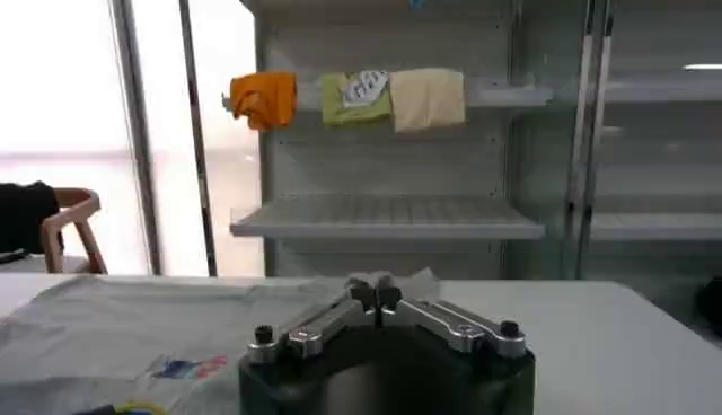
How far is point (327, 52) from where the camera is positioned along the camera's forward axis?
136.7cm

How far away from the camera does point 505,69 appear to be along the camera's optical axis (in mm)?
1323

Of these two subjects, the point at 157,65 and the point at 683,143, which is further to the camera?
the point at 157,65

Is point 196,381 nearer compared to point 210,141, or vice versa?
point 196,381

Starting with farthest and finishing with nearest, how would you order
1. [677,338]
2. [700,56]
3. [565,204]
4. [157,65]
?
[157,65] → [700,56] → [565,204] → [677,338]

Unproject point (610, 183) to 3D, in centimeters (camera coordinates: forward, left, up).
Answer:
(132.7, -87.9, 11.2)

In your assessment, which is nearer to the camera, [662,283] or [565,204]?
[565,204]

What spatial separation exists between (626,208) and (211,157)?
1.653 meters

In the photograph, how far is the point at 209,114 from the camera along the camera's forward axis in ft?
5.437

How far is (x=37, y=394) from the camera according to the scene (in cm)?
32.1

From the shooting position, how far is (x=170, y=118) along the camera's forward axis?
1697 mm

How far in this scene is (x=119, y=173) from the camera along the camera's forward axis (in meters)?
1.801

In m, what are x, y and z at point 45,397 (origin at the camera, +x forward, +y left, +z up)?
(0.316, 0.273, -0.156)

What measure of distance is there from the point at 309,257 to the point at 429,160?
59.3 centimetres

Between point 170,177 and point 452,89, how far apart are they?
1.397 m

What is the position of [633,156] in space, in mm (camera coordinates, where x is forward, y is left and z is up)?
(1304, -945, 206)

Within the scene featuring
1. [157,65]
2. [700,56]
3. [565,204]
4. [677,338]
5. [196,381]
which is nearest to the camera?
[196,381]

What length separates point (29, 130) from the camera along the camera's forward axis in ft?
5.909

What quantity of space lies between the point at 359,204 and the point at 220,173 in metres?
0.775

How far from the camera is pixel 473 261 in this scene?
1408 millimetres

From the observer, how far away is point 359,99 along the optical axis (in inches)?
39.38

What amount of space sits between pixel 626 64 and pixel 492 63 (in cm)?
45.2

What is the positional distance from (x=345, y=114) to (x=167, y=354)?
2.507 feet
